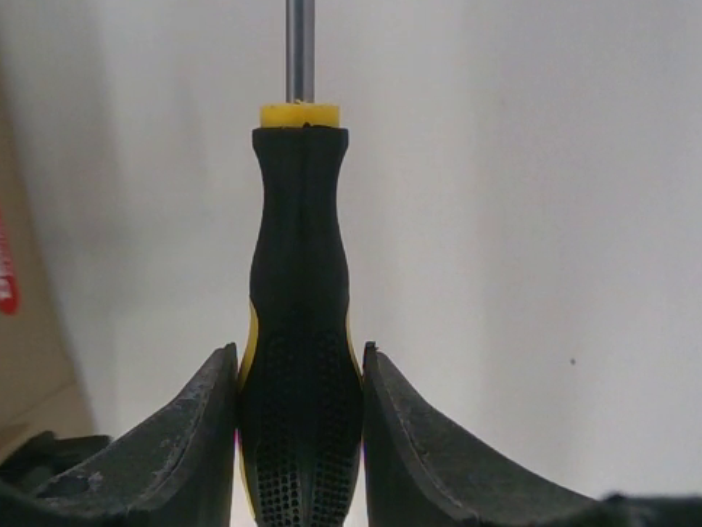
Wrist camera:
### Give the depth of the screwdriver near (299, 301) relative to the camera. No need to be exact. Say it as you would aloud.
Twelve centimetres.

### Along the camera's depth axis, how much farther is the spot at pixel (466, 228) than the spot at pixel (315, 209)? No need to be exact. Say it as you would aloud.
Twenty-eight centimetres.

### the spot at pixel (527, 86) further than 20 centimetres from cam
Yes.

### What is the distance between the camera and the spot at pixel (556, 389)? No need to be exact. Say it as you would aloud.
Forty-one centimetres.

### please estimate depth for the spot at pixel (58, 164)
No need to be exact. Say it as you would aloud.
Forty centimetres.

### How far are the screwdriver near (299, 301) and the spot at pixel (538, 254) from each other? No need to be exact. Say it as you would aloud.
Thirty-one centimetres.

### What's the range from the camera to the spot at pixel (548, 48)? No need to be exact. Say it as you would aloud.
Thirty-nine centimetres.

